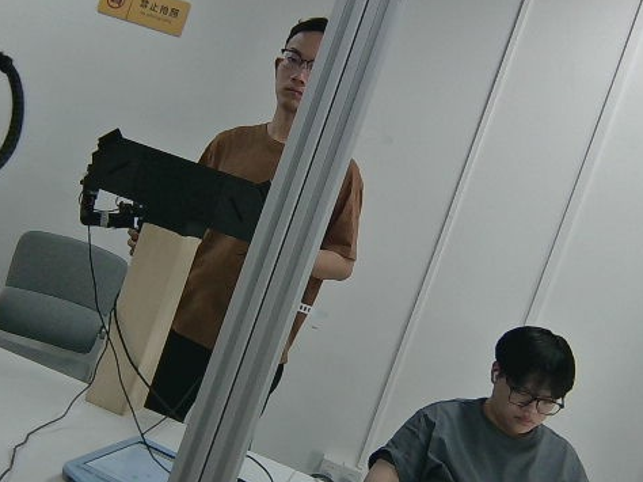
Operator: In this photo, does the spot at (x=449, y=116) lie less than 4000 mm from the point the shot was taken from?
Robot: yes
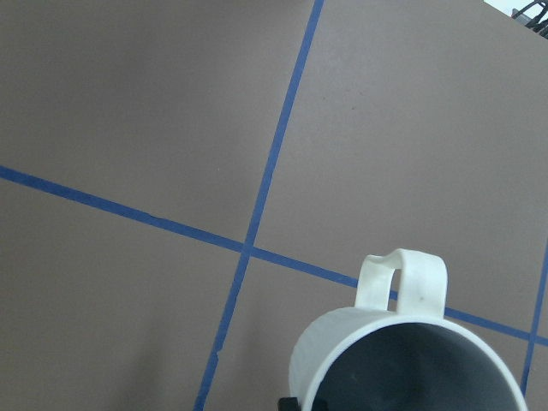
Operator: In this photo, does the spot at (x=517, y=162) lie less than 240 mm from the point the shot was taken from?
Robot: no
